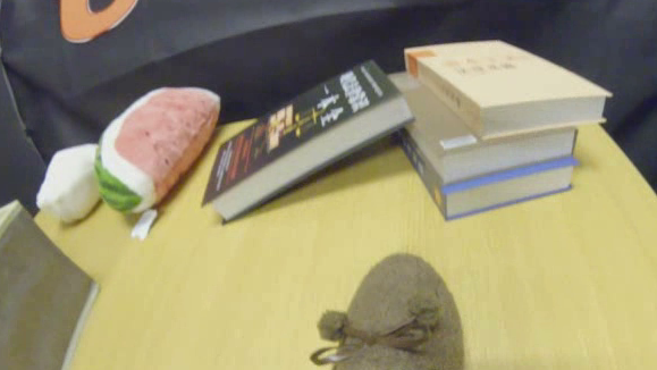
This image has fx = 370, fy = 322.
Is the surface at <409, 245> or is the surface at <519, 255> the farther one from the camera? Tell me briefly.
The surface at <409, 245>.
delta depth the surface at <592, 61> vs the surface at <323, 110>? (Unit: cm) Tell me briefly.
Around 17.0 cm, I think.
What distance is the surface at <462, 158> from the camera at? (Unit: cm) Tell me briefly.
Approximately 33.8 cm.
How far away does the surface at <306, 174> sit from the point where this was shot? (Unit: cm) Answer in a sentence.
The depth is 42.9 cm.
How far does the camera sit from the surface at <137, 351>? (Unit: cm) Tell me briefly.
Roughly 29.7 cm.
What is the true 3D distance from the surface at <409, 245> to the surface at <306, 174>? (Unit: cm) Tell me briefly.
15.7 cm or so.
